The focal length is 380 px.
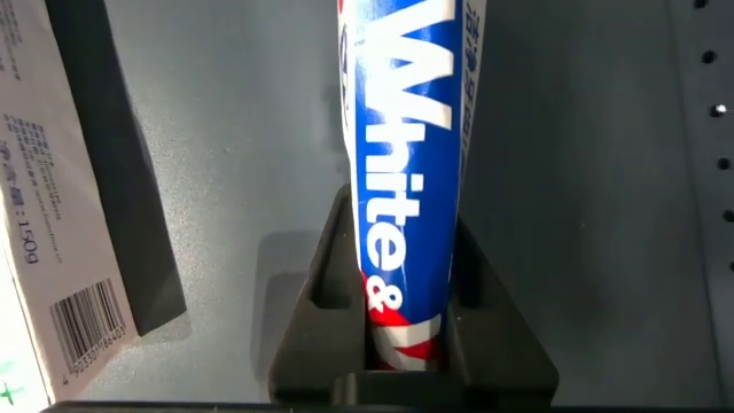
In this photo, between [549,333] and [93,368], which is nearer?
[93,368]

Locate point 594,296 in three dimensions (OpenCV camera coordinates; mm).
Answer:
(104, 41, 167)

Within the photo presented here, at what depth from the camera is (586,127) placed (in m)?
0.165

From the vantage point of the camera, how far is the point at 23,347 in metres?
0.078

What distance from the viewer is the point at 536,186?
0.529ft

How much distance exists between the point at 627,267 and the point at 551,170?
5.9 centimetres

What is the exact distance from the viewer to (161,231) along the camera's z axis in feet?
0.430

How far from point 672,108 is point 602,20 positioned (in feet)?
0.175

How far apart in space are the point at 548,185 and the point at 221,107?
13.7 cm

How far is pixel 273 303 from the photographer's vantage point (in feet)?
0.458

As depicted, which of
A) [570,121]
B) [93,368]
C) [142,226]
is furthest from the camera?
[570,121]

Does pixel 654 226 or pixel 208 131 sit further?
pixel 654 226

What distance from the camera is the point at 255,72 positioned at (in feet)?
0.461

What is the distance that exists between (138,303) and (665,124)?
233 millimetres

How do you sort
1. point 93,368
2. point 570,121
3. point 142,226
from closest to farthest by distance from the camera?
point 93,368, point 142,226, point 570,121

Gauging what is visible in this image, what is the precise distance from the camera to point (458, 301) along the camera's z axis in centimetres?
7.9

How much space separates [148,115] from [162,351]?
0.272ft

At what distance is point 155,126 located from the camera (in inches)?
5.22

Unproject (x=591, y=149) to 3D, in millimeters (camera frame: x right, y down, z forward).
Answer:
(102, -25, 165)

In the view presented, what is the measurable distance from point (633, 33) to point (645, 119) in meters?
0.040

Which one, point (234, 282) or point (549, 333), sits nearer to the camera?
point (234, 282)

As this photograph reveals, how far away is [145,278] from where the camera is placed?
12.7 centimetres

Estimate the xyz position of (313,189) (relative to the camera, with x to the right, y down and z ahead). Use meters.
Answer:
(-0.019, -0.006, 0.144)
